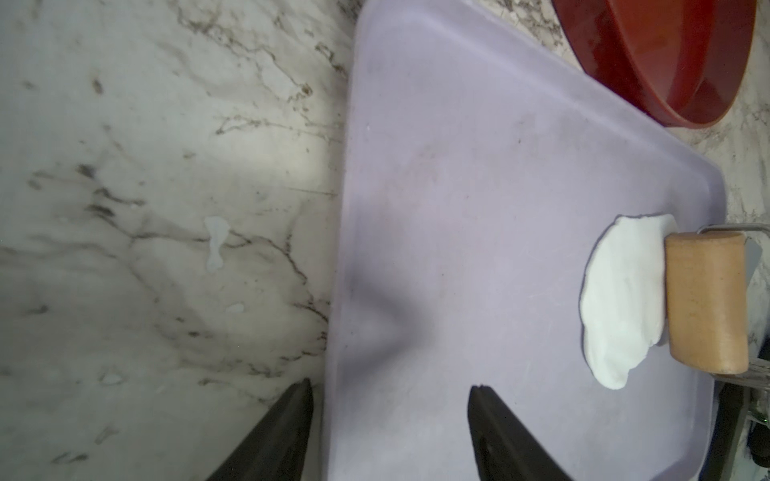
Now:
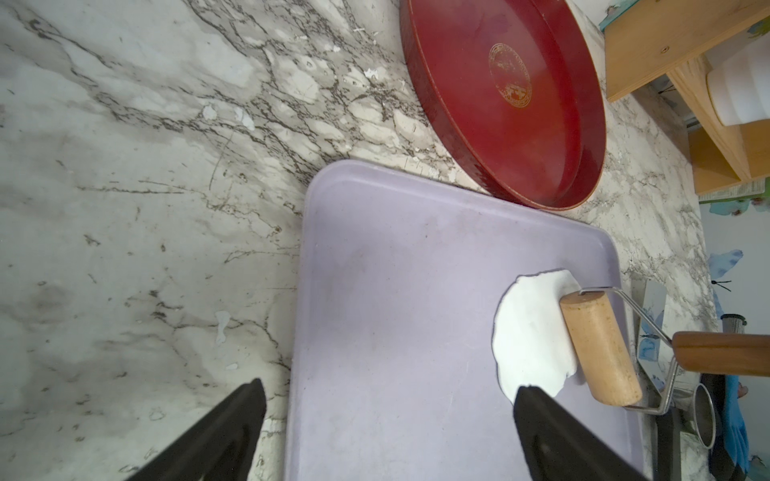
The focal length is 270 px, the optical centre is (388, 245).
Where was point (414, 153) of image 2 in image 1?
[512, 5]
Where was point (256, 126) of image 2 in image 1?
out of view
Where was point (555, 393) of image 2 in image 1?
[634, 365]
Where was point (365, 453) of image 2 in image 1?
[424, 433]
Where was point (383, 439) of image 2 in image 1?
[447, 415]
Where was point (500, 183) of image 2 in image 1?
[636, 70]
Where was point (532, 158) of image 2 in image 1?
[655, 53]
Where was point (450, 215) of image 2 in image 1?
[552, 115]
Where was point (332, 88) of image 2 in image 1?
out of view
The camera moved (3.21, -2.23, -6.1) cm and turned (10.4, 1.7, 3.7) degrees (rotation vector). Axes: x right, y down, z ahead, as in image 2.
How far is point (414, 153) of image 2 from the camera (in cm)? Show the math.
Match in image 1: (512, 5)
Lens distortion: small, but non-square pixels can throw off triangulation
Depth by eye ~ 22.3 cm
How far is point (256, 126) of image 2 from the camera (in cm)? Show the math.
Match in image 1: out of view, so can't triangulate
Depth by eye ~ 16.6 cm
